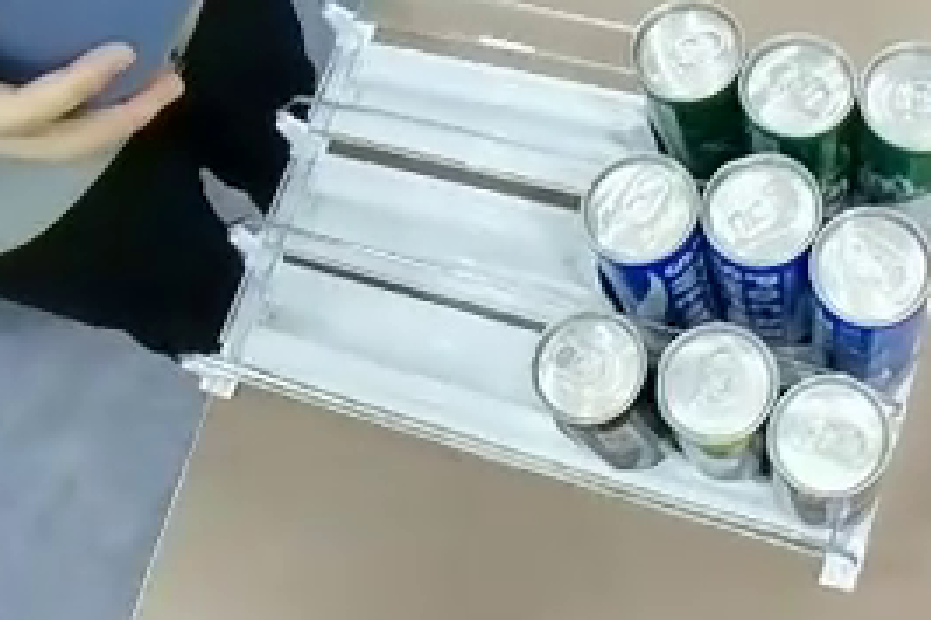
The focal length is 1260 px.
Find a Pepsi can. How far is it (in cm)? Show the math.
Location: (638, 208)
Edge pixels: (594, 250), (698, 236)
Span in the image = √((698 − 594)² + (250 − 236)²) = 105 px
True span ≈ 4.5 cm
Distance = focal length × true span ÷ span in the image = 1260 × 4.5 ÷ 105 = 54.0 cm
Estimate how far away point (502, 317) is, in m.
0.683
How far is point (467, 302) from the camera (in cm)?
69.0
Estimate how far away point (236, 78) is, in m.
0.998
